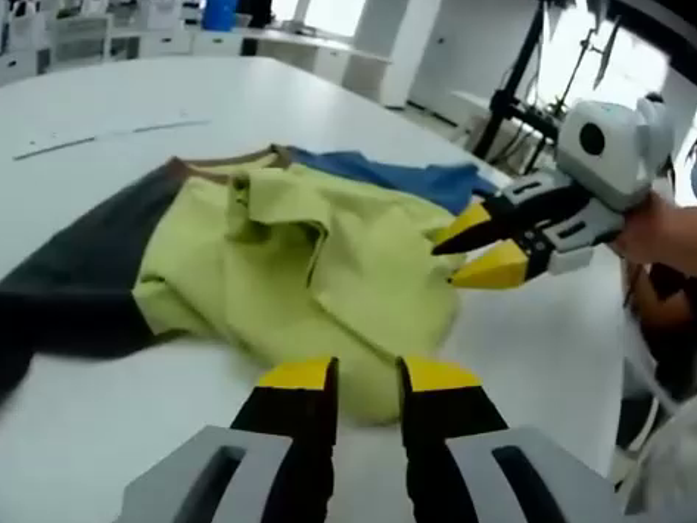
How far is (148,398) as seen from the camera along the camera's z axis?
0.117m

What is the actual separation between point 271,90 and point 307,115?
15.6cm

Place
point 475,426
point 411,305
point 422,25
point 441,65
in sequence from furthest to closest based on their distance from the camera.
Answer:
point 441,65, point 422,25, point 411,305, point 475,426

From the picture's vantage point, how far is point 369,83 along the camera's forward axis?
12.075 feet

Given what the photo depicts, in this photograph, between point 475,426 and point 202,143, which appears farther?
point 202,143

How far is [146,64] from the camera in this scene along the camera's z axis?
561 mm

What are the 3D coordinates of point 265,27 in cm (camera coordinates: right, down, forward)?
(-114.5, -300.5, 314.9)

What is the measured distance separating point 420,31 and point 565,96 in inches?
124.72

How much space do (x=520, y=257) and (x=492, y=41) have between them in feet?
16.088

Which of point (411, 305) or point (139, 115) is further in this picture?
point (139, 115)

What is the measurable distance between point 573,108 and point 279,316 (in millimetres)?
229

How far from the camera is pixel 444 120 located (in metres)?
4.369

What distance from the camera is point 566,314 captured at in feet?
0.807

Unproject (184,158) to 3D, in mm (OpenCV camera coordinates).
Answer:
(-170, -101, 278)

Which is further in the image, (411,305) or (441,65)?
(441,65)

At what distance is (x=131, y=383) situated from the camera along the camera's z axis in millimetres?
119

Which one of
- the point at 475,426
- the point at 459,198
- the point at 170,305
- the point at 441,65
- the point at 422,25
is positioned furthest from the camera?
the point at 441,65

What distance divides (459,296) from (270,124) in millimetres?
341

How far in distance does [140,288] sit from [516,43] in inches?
195.24

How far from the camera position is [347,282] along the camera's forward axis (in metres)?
0.181

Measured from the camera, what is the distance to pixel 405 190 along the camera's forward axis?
1.109ft

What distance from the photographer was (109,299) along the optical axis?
4.85 inches

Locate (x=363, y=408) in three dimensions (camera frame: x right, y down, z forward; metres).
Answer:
(0.006, 0.072, 0.141)
